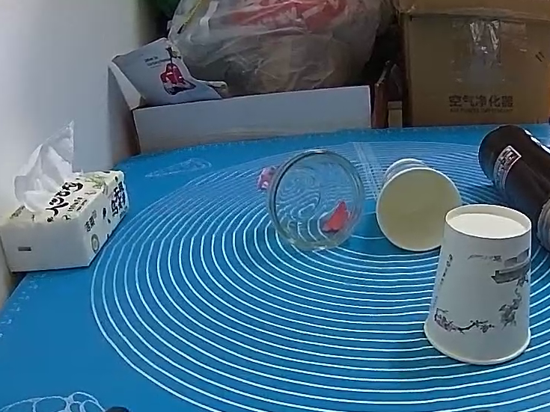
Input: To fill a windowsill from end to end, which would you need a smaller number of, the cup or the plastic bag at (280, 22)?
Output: The plastic bag.
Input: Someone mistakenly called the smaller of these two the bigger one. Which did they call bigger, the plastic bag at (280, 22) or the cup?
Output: The cup.
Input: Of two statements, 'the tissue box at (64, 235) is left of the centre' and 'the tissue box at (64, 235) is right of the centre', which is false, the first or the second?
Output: The second.
